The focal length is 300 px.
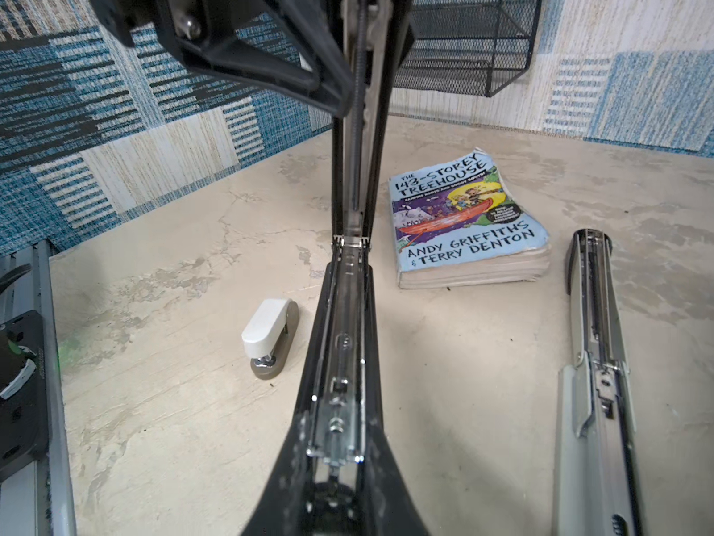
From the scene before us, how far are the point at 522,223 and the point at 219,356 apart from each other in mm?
302

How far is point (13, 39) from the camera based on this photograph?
37.0cm

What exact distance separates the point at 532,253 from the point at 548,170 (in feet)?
0.769

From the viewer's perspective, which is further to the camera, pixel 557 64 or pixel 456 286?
pixel 557 64

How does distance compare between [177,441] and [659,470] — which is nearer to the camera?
[659,470]

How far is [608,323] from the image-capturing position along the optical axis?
221 millimetres

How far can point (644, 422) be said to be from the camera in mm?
200

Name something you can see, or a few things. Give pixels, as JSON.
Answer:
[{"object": "bare metal channel", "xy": [342, 334]}]

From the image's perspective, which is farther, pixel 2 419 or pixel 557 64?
pixel 557 64

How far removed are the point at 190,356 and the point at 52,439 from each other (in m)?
0.111

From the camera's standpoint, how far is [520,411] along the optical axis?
0.687 ft

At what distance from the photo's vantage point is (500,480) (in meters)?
0.183

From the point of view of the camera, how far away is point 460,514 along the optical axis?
172 millimetres

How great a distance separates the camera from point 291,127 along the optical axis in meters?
0.704

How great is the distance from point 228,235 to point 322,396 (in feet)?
1.214

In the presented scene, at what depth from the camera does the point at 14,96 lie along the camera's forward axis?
0.388 metres

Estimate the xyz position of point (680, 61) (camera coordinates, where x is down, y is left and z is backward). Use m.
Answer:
(-0.254, -0.421, -0.428)

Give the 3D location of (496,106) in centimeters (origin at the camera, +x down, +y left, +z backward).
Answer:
(-29.0, -26.6, -60.0)
